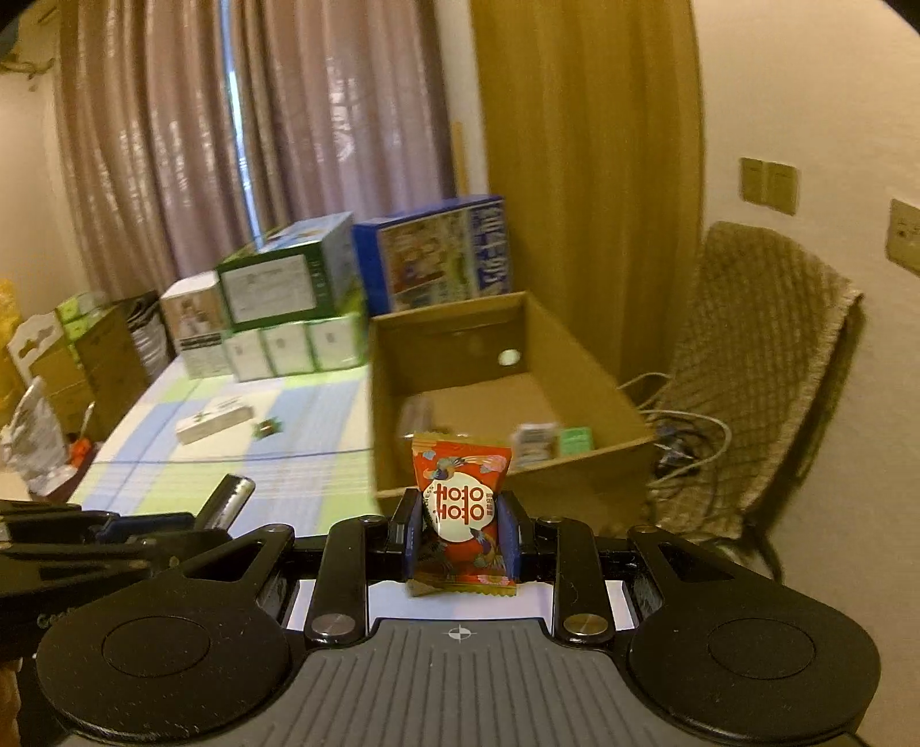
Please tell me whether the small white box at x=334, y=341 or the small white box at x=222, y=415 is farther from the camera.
small white box at x=334, y=341
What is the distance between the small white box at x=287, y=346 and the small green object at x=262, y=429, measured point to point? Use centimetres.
17.4
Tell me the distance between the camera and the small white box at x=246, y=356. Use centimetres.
70.0
